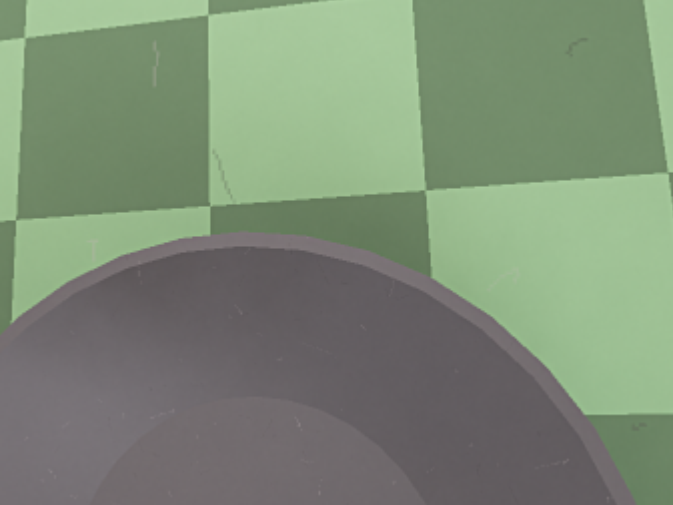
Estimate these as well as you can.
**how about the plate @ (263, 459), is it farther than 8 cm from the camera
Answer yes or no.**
Yes

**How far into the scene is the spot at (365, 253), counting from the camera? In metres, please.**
0.137 m

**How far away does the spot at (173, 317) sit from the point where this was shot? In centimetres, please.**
14.5 cm

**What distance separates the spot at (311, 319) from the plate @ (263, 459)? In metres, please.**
0.033 m

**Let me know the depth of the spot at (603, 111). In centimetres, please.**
16.6 cm

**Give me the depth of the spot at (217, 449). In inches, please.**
5.9 in

